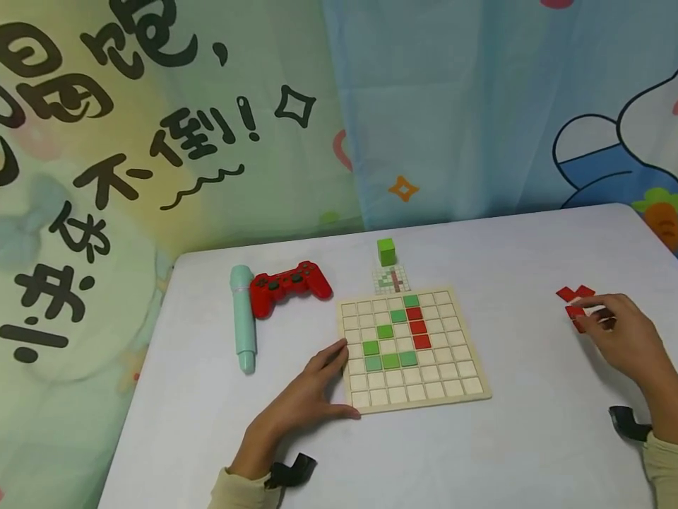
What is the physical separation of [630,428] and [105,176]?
858mm

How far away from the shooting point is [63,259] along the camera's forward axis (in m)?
0.502

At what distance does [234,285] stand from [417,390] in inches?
15.42

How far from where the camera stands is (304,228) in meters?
0.804

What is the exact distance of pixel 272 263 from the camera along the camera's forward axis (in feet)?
2.442

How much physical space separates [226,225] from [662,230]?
894 mm

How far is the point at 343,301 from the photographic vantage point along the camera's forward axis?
658 mm

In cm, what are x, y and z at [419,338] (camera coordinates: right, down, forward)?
(13.7, 15.8, 59.1)

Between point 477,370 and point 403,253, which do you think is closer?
point 477,370

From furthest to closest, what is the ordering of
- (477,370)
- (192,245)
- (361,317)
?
1. (192,245)
2. (361,317)
3. (477,370)

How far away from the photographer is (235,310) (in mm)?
649

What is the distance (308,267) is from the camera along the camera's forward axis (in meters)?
0.679

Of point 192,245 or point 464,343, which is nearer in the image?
point 464,343

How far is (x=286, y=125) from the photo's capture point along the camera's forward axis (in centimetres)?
58.6

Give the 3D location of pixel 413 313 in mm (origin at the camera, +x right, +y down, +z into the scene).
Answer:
(134, 118, 624)

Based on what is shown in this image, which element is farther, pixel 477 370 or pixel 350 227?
pixel 350 227

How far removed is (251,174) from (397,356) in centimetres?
46.0

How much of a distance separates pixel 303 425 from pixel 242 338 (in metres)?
0.201

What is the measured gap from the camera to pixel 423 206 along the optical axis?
75.8cm

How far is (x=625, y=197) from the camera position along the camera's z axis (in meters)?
0.700

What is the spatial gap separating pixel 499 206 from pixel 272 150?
1.667ft

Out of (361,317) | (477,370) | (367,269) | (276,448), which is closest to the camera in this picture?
(276,448)

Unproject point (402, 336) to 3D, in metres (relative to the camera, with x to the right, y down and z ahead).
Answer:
(0.110, 0.158, 0.599)
